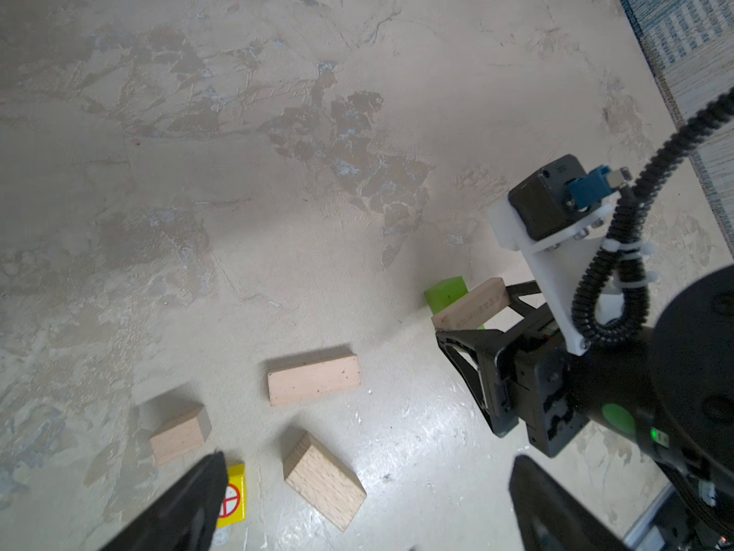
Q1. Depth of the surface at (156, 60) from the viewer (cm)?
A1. 26.3 cm.

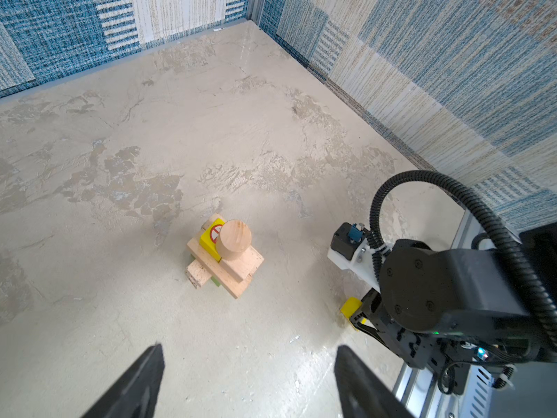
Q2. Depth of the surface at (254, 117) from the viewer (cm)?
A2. 48.7 cm.

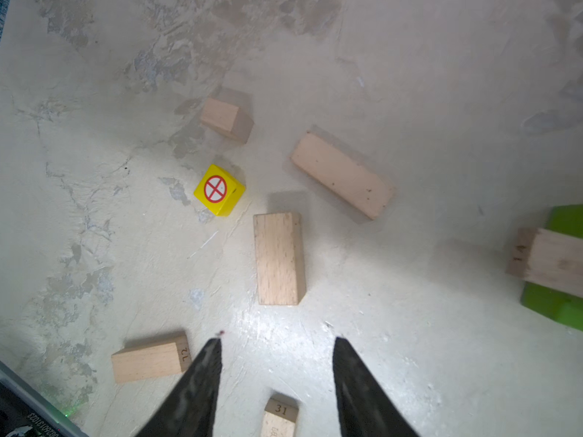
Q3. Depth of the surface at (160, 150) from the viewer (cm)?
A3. 23.3 cm.

